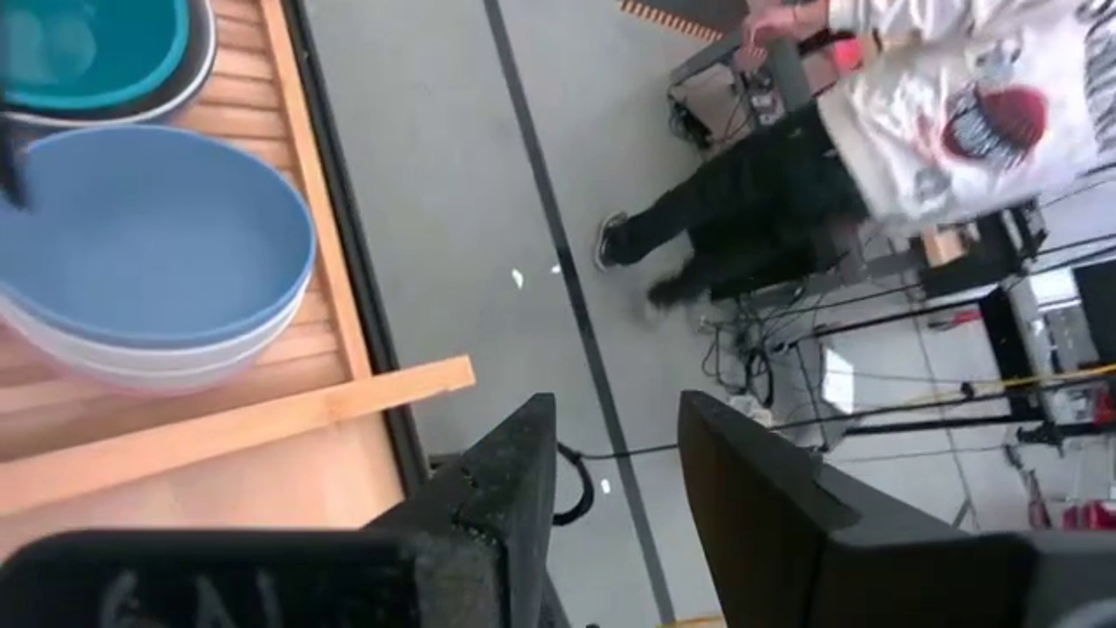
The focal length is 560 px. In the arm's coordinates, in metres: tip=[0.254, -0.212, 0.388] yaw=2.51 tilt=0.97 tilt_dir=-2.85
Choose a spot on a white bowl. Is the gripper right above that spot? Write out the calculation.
White bowl: at (67, 348)
Where the gripper would land: (196, 492)
Error right in the picture ≈ -0.088 m
Error up in the picture ≈ 0.058 m
Picture right, in the arm's axes = (cos(yaw), sin(yaw)) = (cos(2.51), sin(2.51)) = (-0.807, 0.590)
Picture up, in the arm's axes = (-sin(yaw), cos(yaw)) = (-0.590, -0.807)
Move = error right · picture right + error up · picture up = -0.088 · (-0.807, 0.590) + 0.058 · (-0.590, -0.807) = (0.037, -0.099) m
Goal = tip + move = (0.254, -0.212) + (0.037, -0.099) = (0.291, -0.311) m
Distance to move = √(0.037² + (-0.099)²) = 0.106 m
Lined up (within 0.02 m)? 0.106 ≥ 0.02, so no
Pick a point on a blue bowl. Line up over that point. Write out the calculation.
Blue bowl: at (157, 252)
Where the gripper would land: (196, 492)
Error right in the picture ≈ -0.063 m
Error up in the picture ≈ 0.130 m
Picture right, in the arm's axes = (cos(yaw), sin(yaw)) = (cos(2.51), sin(2.51)) = (-0.807, 0.590)
Picture up, in the arm's axes = (-sin(yaw), cos(yaw)) = (-0.590, -0.807)
Move = error right · picture right + error up · picture up = -0.063 · (-0.807, 0.590) + 0.130 · (-0.590, -0.807) = (-0.026, -0.142) m
Goal = tip + move = (0.254, -0.212) + (-0.026, -0.142) = (0.228, -0.354) m
Distance to move = √((-0.026)² + (-0.142)²) = 0.144 m
Lined up to begin with (within 0.02 m)? 0.144 ≥ 0.02, so no
